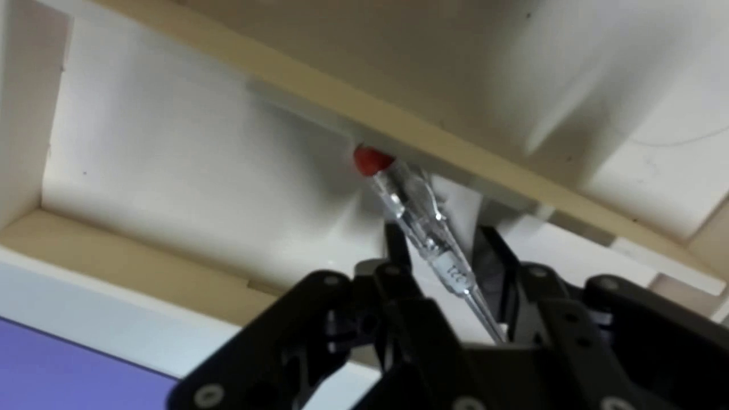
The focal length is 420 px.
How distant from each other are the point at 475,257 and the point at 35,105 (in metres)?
0.158

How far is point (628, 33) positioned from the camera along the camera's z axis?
13.7 centimetres

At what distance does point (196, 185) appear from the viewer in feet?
0.499

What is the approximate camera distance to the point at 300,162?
0.150 m

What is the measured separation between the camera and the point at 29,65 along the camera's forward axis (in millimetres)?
120

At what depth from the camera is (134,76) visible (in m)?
0.135

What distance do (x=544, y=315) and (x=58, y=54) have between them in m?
0.158

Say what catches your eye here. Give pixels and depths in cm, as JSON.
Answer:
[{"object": "test pen", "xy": [434, 245], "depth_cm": 14.5}, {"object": "lengthwise divider", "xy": [341, 97], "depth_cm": 12.4}]

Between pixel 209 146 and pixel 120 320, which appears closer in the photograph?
pixel 209 146

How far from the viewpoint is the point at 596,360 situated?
0.271ft

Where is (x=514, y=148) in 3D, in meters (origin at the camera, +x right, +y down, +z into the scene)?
(0.053, -0.021, 0.151)

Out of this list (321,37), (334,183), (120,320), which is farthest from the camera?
(120,320)

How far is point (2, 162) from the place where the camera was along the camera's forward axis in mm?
126

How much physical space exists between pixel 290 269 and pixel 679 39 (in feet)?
0.524

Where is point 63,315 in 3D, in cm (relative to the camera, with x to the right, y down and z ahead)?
(-13.2, 4.7, 18.2)

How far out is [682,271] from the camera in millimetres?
147

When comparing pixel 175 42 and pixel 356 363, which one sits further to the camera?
pixel 356 363
